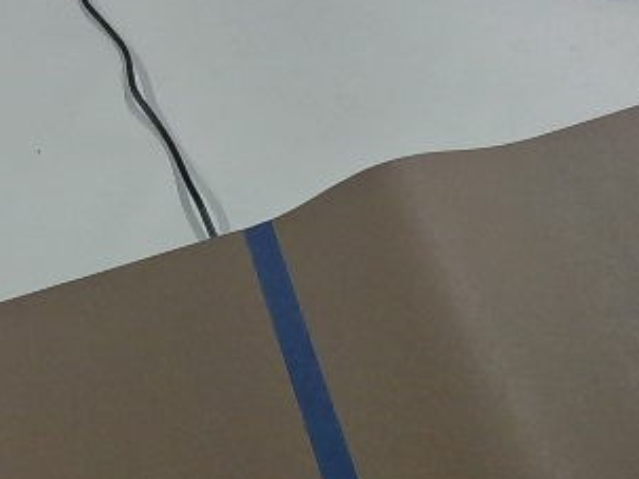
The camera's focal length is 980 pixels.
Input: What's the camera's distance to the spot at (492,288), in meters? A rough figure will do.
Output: 0.31m
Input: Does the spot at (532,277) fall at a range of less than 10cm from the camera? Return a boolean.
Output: False
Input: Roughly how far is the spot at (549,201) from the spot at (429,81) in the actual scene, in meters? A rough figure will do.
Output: 0.20m
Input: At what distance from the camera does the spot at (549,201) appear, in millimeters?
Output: 332mm
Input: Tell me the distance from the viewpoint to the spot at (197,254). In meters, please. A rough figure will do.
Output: 0.34m
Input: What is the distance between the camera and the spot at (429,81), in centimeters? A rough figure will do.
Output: 52cm
